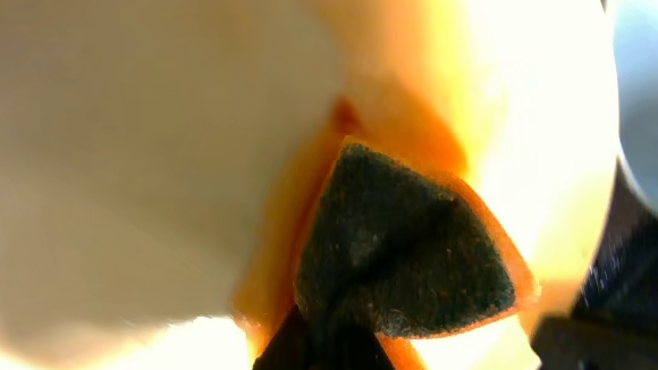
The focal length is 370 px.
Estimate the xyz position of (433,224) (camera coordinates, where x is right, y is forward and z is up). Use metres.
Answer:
(0.027, 0.095, -0.010)

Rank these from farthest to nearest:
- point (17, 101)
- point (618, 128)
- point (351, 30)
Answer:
point (618, 128), point (351, 30), point (17, 101)

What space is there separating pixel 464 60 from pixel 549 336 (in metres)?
0.091

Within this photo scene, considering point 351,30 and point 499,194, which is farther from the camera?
point 499,194

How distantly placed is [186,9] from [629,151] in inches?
5.35

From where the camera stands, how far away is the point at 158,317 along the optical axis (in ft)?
0.279

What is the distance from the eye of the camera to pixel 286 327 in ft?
0.253

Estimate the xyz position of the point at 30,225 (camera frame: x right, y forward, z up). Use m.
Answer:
(-0.058, 0.070, -0.008)

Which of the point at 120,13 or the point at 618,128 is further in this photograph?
the point at 618,128

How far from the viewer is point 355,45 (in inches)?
3.35

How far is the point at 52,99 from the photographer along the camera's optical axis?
6.5cm

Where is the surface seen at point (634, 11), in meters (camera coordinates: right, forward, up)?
(0.082, 0.101, 0.047)

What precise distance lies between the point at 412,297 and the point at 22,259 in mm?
87

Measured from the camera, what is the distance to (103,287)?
0.257ft

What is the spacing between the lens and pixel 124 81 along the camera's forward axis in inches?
2.68

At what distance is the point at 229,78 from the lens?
0.075 m

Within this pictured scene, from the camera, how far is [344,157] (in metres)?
0.090

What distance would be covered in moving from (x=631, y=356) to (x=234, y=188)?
115 millimetres

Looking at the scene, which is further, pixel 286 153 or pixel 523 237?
pixel 523 237

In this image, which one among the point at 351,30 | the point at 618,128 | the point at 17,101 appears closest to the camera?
the point at 17,101

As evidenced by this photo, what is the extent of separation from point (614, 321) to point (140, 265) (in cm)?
12.9

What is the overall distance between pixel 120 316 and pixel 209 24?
0.066 metres

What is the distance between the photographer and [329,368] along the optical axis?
75mm
